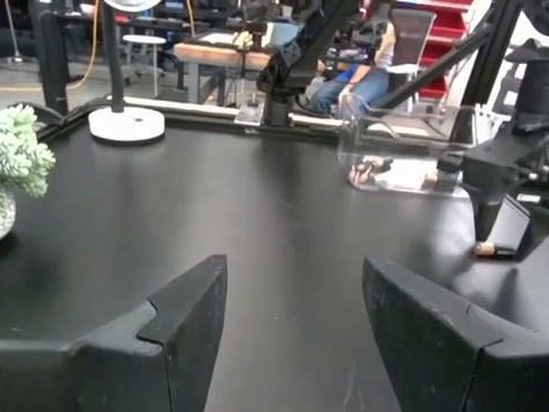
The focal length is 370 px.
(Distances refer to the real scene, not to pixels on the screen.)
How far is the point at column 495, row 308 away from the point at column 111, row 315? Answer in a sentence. Measured point to point, the point at column 495, row 308 and the point at column 111, row 315 are 41.8 cm apart.
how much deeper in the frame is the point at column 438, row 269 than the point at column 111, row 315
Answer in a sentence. Measured from the camera, the point at column 438, row 269 sits behind the point at column 111, row 315 by 12.9 cm.
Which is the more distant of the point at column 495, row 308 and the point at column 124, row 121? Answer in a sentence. Between the point at column 124, row 121 and the point at column 495, row 308, the one that lies farther from the camera is the point at column 124, row 121.
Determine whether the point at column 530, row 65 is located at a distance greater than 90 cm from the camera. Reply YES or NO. NO
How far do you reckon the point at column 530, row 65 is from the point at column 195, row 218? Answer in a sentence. Measured in 3D, the distance from the point at column 530, row 65 to the point at column 195, row 218 is 43.1 cm.
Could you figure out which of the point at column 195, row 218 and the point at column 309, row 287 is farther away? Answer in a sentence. From the camera's viewpoint, the farther of the point at column 195, row 218 and the point at column 309, row 287 is the point at column 195, row 218.
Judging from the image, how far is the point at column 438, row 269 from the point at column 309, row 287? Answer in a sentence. The distance from the point at column 438, row 269 to the point at column 309, row 287 is 18.3 cm.
